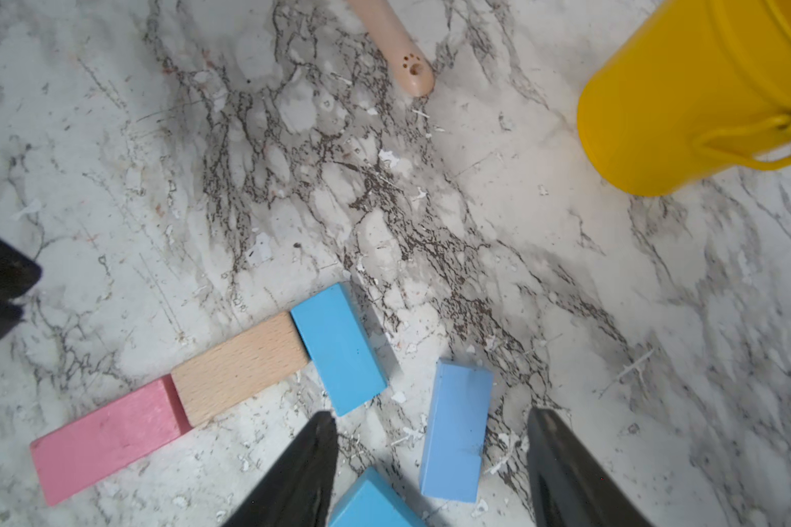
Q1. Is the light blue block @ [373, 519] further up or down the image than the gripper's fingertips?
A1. The light blue block @ [373, 519] is further down in the image.

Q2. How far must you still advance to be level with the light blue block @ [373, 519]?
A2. It's 3.1 cm.

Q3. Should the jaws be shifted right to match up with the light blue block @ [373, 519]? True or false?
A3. false

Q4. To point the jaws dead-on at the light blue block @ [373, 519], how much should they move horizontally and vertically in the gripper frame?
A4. It's 2.7 cm left and 10.4 cm down.

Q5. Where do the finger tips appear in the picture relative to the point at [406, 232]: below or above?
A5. The finger tips appear below the point at [406, 232] in the picture.

